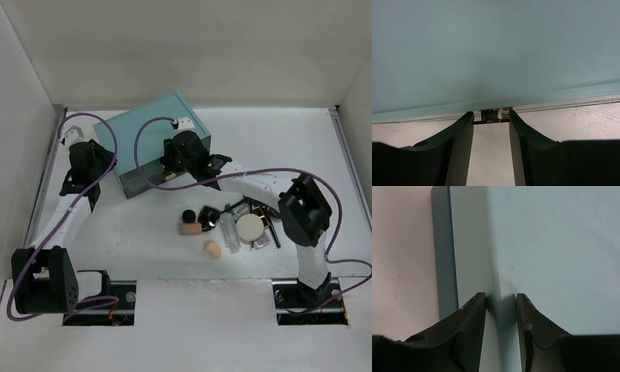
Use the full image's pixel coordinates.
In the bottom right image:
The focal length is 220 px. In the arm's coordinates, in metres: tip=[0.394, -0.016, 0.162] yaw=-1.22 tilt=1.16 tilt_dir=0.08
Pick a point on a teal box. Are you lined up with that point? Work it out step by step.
Teal box: at (583, 238)
Spot straight below the gripper: (504, 297)
Gap right in the image ≈ 0.096 m
Gap up in the image ≈ 0.064 m
Image right, in the arm's axes = (cos(yaw), sin(yaw)) = (cos(-1.22), sin(-1.22)) = (0.344, -0.939)
Image up, in the arm's axes = (-sin(yaw), cos(yaw)) = (0.939, 0.344)
Move = gap right * image right + gap up * image up = 0.096 * (0.344, -0.939) + 0.064 * (0.939, 0.344) = (0.093, -0.068) m
Target = tip + move = (0.394, -0.016) + (0.093, -0.068) = (0.487, -0.084) m
Distance to move = sqrt(0.093^2 + (-0.068)^2) = 0.115 m
Lined up (within 0.02 m)? 0.115 >= 0.02, so no
